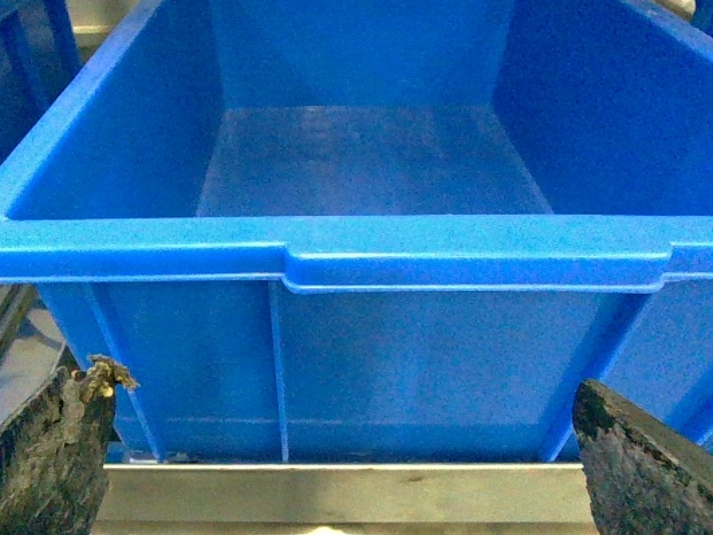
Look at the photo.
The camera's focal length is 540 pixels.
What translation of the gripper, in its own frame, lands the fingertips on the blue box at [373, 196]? 0.059 metres to the right, then 0.120 metres down, then 0.390 metres forward
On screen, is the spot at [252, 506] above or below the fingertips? below
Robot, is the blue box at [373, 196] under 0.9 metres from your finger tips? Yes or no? yes
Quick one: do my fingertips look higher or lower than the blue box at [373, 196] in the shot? lower
